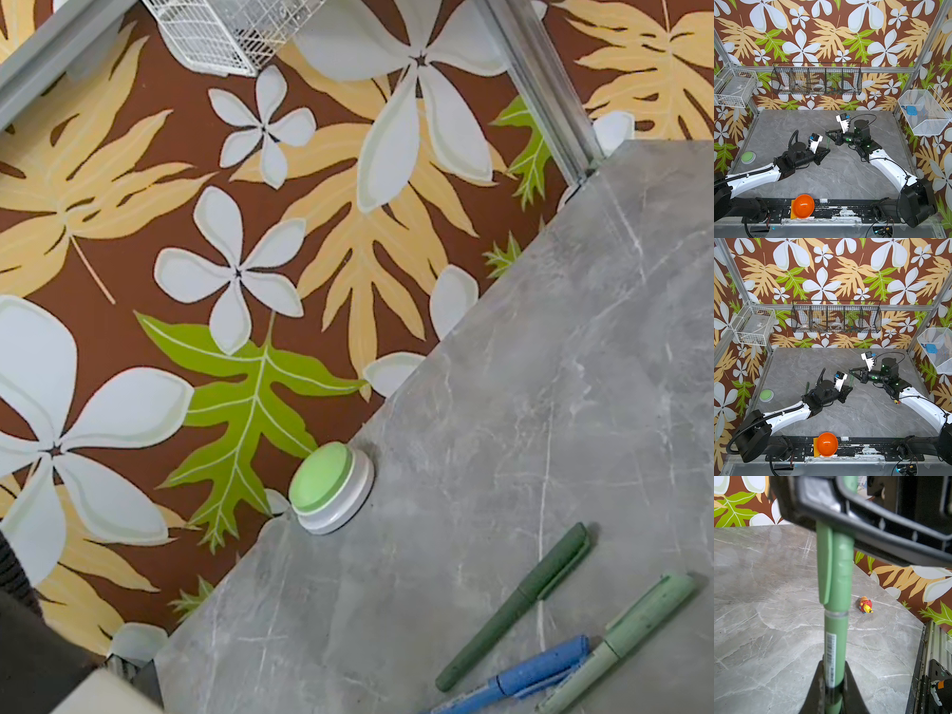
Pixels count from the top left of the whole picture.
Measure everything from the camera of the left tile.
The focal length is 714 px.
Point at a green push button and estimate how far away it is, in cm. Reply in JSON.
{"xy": [330, 481], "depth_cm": 64.8}
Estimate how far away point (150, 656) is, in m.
0.770
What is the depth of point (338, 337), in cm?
76.5
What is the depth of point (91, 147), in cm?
60.8
